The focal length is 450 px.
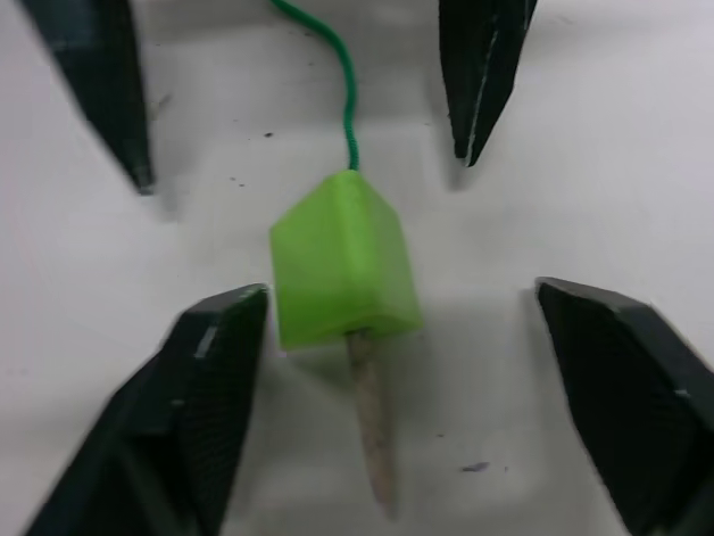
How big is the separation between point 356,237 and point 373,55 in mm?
65

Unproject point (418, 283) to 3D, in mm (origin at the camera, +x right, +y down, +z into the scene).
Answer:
(15, 4, 106)

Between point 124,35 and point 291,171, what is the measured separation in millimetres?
46

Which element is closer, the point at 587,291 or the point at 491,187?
the point at 587,291

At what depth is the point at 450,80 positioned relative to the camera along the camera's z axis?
0.108 metres

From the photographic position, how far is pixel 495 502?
9.1 cm

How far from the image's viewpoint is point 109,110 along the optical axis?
3.43 inches

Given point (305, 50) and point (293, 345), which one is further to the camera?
point (305, 50)

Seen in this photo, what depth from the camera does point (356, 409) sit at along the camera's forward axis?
0.308 feet

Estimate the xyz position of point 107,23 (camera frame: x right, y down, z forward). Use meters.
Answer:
(-0.046, -0.045, 0.081)

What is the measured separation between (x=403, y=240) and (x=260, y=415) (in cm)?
5.1

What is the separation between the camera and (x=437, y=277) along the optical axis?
10.6 cm

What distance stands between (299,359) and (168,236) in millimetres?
44

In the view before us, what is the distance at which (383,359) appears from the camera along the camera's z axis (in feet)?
0.323

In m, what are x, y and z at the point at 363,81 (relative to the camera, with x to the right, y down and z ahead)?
(0.002, -0.051, 0.121)

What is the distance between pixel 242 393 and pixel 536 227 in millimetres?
79

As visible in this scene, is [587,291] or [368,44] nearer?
[587,291]

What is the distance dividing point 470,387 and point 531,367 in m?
0.015

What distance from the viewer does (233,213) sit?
11.0cm

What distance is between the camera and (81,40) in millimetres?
80

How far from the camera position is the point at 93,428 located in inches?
2.52
